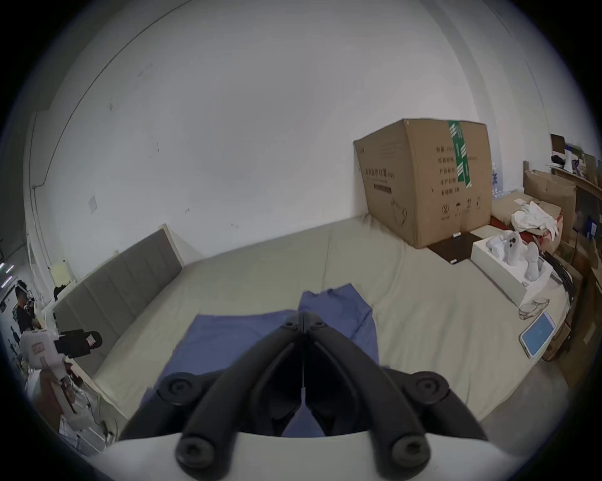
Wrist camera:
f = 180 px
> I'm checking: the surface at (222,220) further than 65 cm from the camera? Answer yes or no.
yes
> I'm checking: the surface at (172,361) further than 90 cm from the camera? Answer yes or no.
no
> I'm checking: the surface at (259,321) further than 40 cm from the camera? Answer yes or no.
yes
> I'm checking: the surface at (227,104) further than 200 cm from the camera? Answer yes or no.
no
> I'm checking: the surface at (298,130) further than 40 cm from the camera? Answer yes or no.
yes
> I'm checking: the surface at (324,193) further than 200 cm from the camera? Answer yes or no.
no
